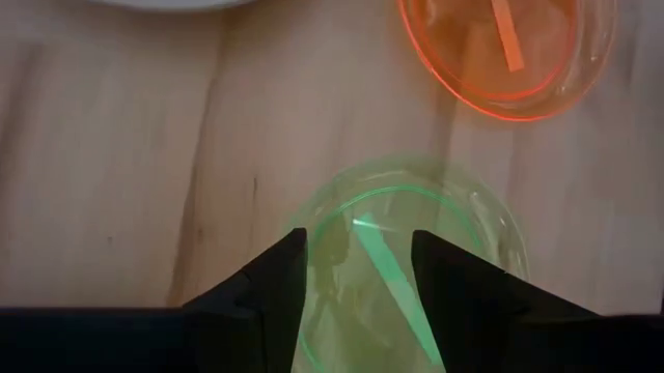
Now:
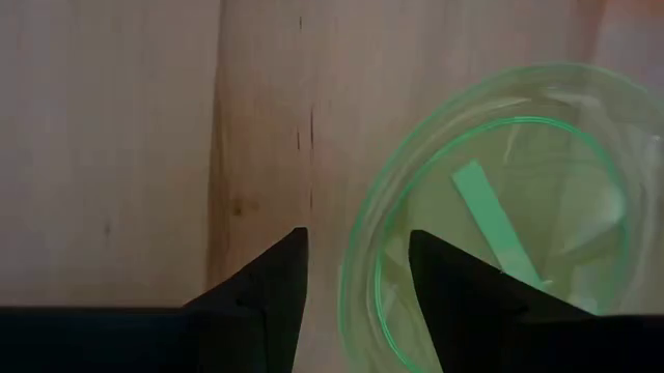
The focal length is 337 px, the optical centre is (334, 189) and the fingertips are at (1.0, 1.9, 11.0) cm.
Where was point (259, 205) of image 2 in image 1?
[216, 228]
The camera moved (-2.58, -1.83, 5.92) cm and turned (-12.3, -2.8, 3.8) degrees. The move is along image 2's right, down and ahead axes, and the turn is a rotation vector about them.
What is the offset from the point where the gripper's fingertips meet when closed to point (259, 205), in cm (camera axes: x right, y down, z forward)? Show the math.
Same point in image 1: (216, 228)
Lens distortion: small
Corrected for the turn = (216, 228) rotated by (12.3, 2.8, -3.8) degrees = (235, 162)
Disparity in y = 162 − 205 = -43 px
Pixels from centre = 162 − 189 = -27 px
Depth = (focal length × move down − pixels from centre × move ahead) / disparity = (337 × (-1.83) − (-27) × 5.92) / (-43) = (-616.71 − (-159.84)) / (-43) = -456.87 / (-43) = 10.6 cm
Right of the camera = (x − centre x) × depth / focal length = (259 − 334) × 10.6 / 337 = -2.4 cm
Down from the camera = (y − centre y) × depth / focal length = (205 − 189) × 10.6 / 337 = 0.5 cm
Offset = (right, down, depth) − fingertips = (-2.4, 0.5, 10.6) − (1.0, 1.9, 11.0) = (-3.4, -1.4, -0.4) cm
Between the fingers? maybe
